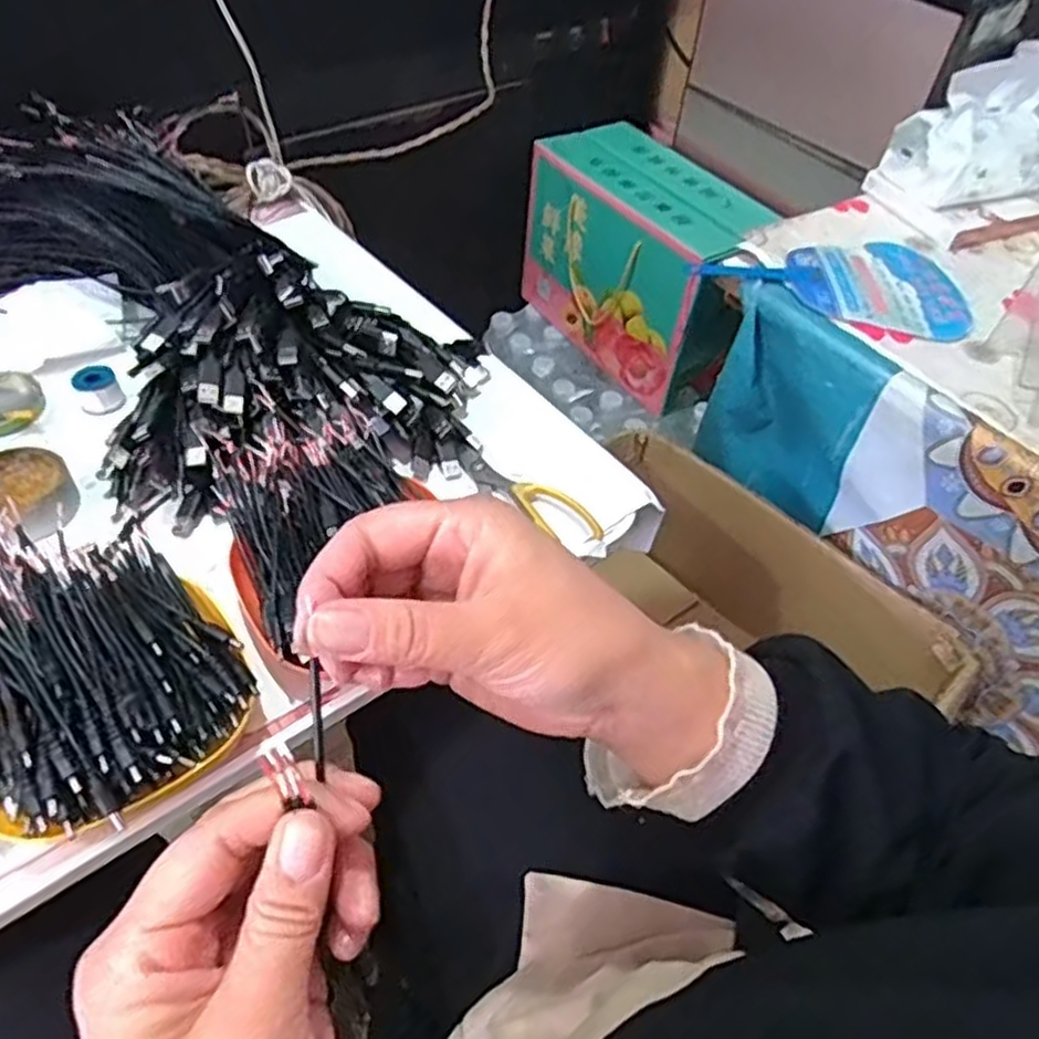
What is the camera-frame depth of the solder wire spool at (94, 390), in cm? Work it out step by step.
Edge pixels: (86, 366), (108, 414)
Real size across the view ≈ 4.0 cm
Size in the image = √((108 − 86)² + (414 − 366)²) = 53 px
Focal length ≈ 790 px
Distance from the camera = focal length × real size / size in the image = 790 × 4.0 / 53 = 59.6 cm
